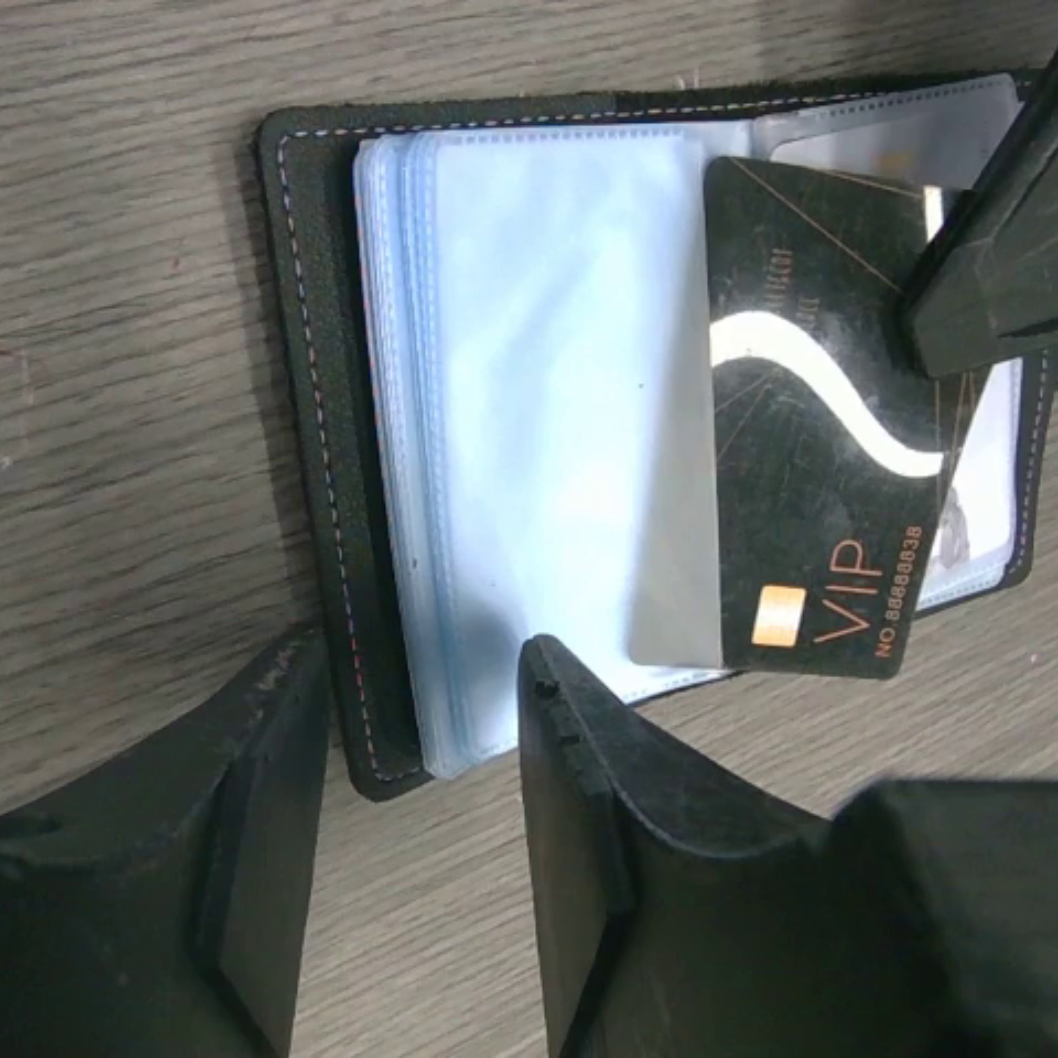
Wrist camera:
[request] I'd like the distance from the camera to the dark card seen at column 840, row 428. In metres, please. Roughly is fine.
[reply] 0.16
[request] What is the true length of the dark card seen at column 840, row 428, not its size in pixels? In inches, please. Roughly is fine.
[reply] 3
